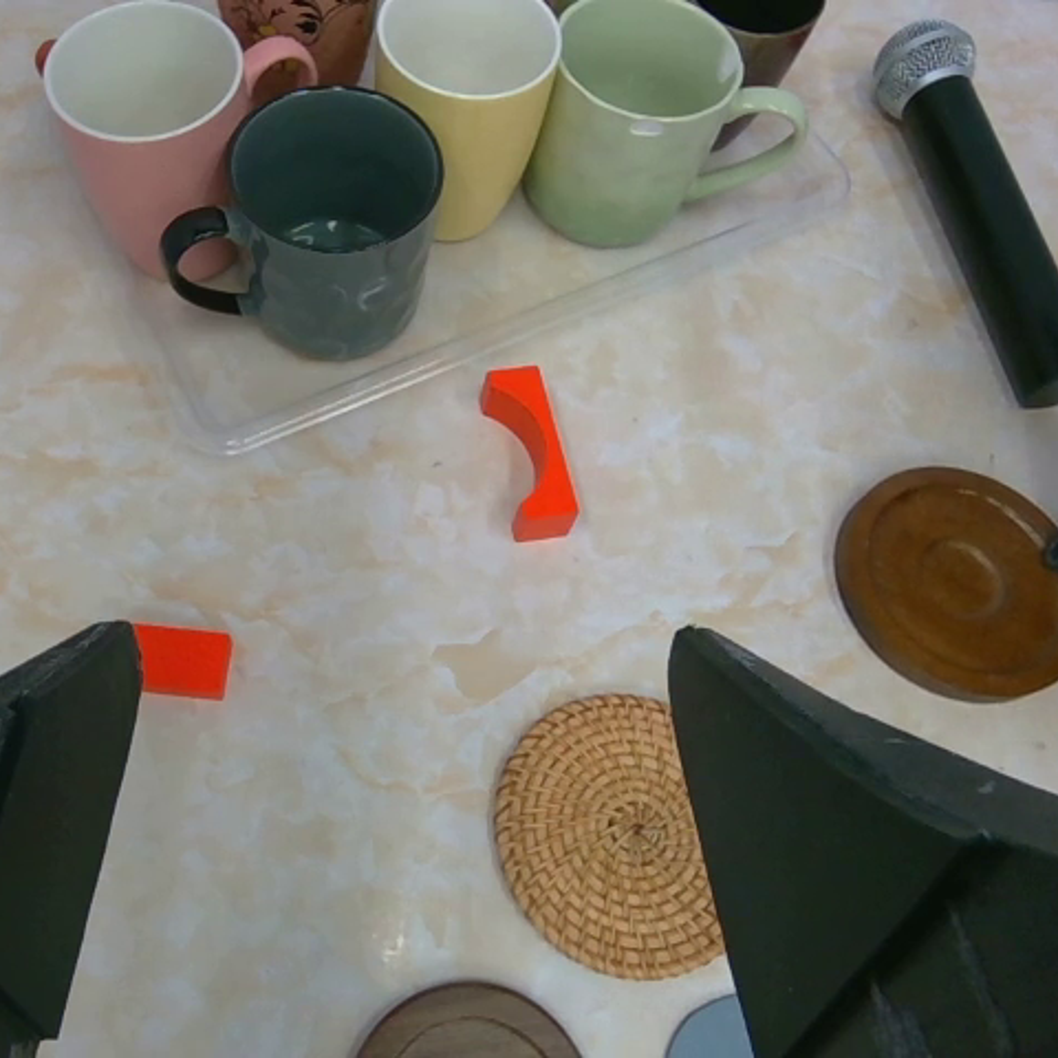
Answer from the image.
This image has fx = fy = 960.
From the image, the width of the mug at pixel (331, 155) is estimated at 3.6 inches.
The black microphone and the paler wooden coaster at pixel (968, 616) differ in depth, and the closer of them is the paler wooden coaster.
Between the mug at pixel (331, 155) and the woven coaster at pixel (591, 810), the object deeper in the scene is the mug.
From the lens, the small red block at pixel (184, 651) is about 15.0 inches away.
